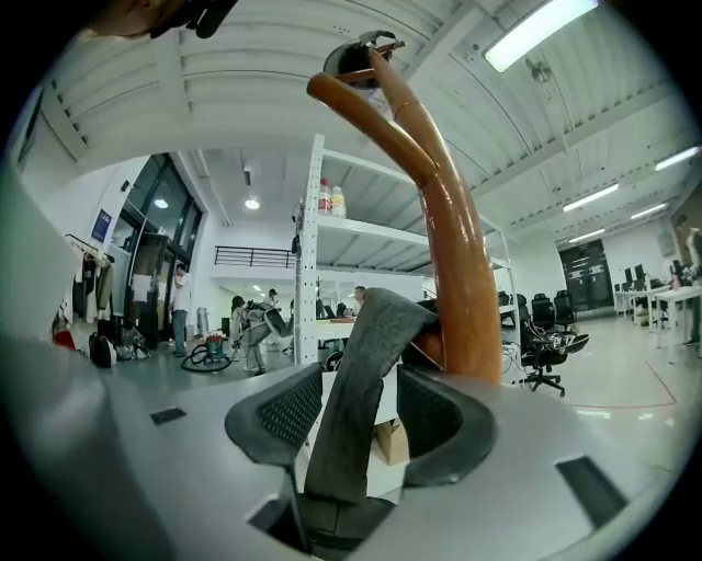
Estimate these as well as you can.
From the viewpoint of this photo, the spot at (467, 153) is 1.5 m away.
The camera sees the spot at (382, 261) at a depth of 1.2 m.
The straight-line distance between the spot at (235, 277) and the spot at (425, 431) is 6.6 m.
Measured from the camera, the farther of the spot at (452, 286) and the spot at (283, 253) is the spot at (283, 253).
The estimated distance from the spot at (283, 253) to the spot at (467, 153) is 6.0 m.
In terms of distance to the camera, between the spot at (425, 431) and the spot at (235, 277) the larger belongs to the spot at (235, 277).
